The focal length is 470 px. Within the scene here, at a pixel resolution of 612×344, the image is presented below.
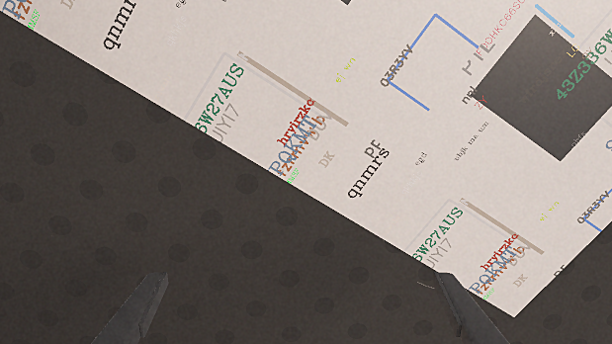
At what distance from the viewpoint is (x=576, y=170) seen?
0.709 ft

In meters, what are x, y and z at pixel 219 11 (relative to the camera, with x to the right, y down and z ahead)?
(-0.034, -0.063, 0.182)

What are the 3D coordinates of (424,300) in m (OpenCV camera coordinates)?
(0.061, 0.066, 0.240)

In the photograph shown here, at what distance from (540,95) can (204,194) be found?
6.02 inches

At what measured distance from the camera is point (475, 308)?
163 millimetres

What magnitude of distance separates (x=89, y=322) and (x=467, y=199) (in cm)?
19.6

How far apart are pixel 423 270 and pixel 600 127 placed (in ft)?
0.34

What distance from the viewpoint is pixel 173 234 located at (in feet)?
0.72

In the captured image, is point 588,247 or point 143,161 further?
point 588,247

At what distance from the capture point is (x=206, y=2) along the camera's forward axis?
0.18 meters

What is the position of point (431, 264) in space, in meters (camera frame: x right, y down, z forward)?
(0.062, 0.046, 0.232)

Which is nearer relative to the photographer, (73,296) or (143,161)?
(143,161)

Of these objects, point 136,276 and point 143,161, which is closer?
point 143,161

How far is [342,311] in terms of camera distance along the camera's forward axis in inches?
9.47

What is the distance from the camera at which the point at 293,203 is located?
21.6 centimetres

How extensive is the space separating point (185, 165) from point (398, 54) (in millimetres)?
103

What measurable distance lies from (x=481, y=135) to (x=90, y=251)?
18.7cm

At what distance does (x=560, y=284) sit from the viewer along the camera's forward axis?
241mm

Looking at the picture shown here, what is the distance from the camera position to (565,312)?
0.25 metres

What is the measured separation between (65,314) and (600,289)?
0.27 metres

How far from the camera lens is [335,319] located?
0.24 m
